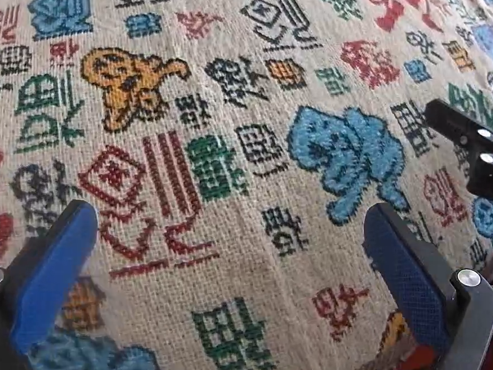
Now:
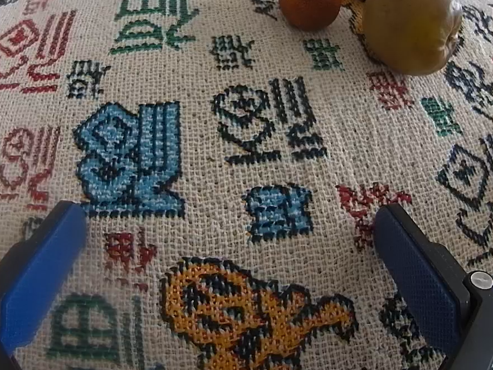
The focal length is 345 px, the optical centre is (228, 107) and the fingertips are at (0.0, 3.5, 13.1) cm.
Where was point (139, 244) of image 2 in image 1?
[69, 45]
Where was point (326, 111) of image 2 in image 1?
out of view
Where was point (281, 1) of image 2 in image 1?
out of view
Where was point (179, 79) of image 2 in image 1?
out of view
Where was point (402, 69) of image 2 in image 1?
out of view
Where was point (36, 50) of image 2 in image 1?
out of view
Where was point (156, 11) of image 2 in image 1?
out of view
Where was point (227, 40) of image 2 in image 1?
out of view
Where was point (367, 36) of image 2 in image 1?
out of view
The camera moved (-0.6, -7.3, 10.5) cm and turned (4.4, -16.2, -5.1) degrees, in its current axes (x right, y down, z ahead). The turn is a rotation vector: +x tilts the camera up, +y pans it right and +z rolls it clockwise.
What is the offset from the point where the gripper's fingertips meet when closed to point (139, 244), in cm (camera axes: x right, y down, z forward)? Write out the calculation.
Same point in image 1: (69, 45)
Lens distortion: too large to triangulate
Depth by eye ≈ 10.6 cm
Right of the camera ≈ -3.0 cm
Down from the camera ≈ 4.5 cm
From the fingertips = (right, down, depth) - fingertips = (-3.0, 4.5, 10.6) - (0.0, 3.5, 13.1) = (-3.0, 1.0, -2.5) cm
Between the fingers? maybe
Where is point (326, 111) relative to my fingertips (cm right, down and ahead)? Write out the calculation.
Same point in image 1: out of view, so can't triangulate
Depth by eye ≈ 13.9 cm
Right of the camera ≈ 4.1 cm
Down from the camera ≈ 0.1 cm
From the fingertips = (right, down, depth) - fingertips = (4.1, 0.1, 13.9) - (0.0, 3.5, 13.1) = (4.1, -3.4, 0.8) cm
Between the fingers? no
